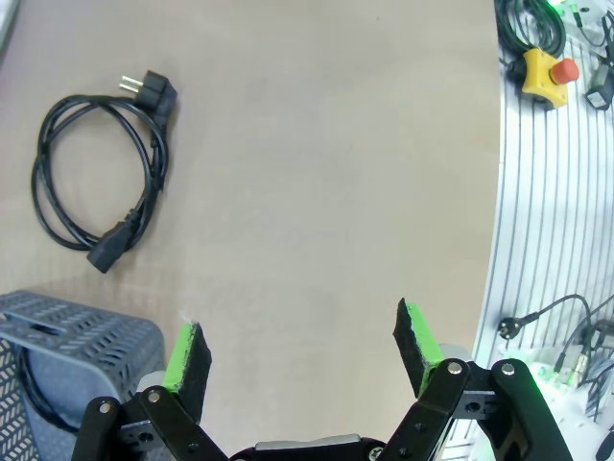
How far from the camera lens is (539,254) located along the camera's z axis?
0.480 meters

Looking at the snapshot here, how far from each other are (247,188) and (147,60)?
0.166 m

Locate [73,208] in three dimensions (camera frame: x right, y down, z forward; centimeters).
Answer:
(-23.1, -2.7, 28.7)

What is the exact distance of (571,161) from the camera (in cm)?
47.7

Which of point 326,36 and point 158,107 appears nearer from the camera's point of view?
point 158,107

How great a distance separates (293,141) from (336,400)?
0.821 ft

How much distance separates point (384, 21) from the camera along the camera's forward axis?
0.976 feet

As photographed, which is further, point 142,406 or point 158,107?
point 158,107

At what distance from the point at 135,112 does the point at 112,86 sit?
2.55 inches

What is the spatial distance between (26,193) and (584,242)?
830 millimetres

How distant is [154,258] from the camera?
298 mm

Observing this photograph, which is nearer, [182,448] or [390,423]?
[182,448]

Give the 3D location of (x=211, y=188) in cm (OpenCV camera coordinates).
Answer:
(-8.5, -4.2, 29.7)

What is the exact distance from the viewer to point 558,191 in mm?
478

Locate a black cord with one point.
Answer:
(25, 378)

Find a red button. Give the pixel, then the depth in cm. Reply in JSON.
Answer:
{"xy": [546, 71], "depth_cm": 40.6}

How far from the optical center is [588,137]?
1.569 ft

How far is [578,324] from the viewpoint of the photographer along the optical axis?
0.497 meters

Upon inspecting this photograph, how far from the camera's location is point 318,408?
1.049 feet
